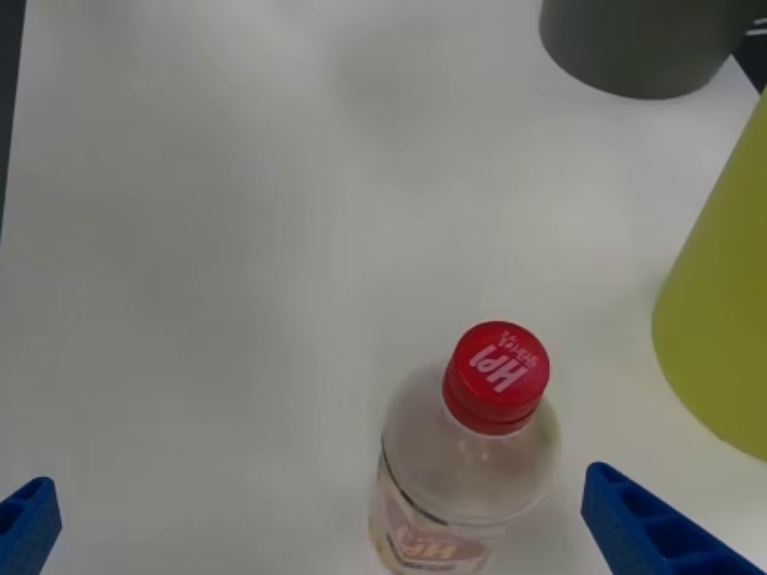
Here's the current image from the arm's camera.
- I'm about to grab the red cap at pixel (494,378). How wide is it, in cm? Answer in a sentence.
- The estimated width of the red cap at pixel (494,378) is 2.9 cm.
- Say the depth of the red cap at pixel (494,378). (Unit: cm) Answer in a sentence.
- Measured from the camera, the red cap at pixel (494,378) is 21.7 cm away.
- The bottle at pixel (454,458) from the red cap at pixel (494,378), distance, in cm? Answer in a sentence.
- Measured point to point, the bottle at pixel (454,458) and the red cap at pixel (494,378) are 4.2 cm apart.
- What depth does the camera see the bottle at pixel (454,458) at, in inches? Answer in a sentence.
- The camera is separated from the bottle at pixel (454,458) by 9.6 in.
